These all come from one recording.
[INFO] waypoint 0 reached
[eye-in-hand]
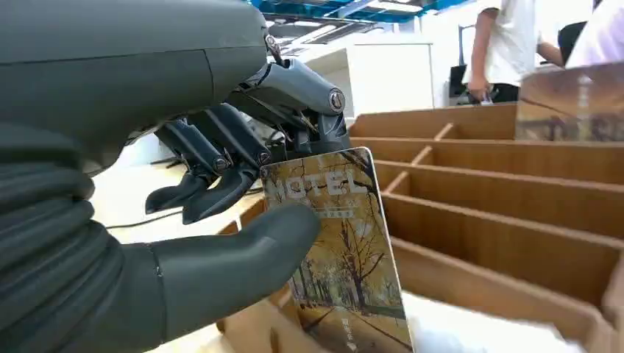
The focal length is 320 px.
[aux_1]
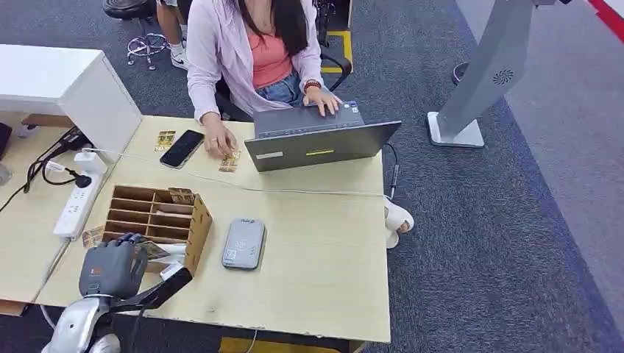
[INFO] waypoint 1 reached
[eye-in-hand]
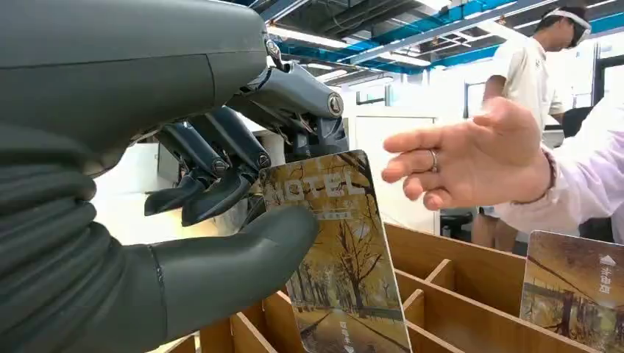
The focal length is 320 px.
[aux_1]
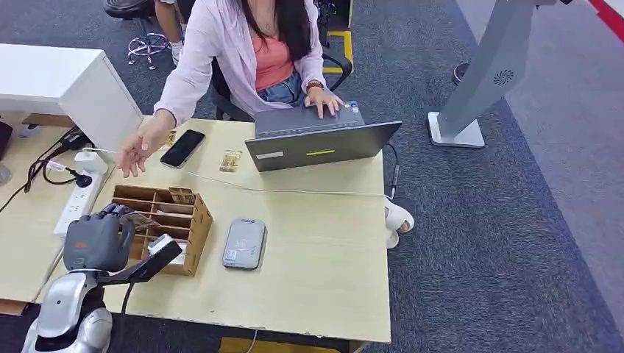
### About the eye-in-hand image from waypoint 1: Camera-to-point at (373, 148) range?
about 510 mm

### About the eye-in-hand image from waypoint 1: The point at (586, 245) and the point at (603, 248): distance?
about 6 mm

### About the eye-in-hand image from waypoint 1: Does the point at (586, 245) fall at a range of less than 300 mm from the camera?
yes

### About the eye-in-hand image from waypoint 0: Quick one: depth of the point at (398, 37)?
about 528 mm

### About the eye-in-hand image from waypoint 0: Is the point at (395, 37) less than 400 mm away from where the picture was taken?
no

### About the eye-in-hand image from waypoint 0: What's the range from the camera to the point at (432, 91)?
about 580 mm

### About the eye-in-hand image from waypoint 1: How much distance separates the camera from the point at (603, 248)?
about 124 mm

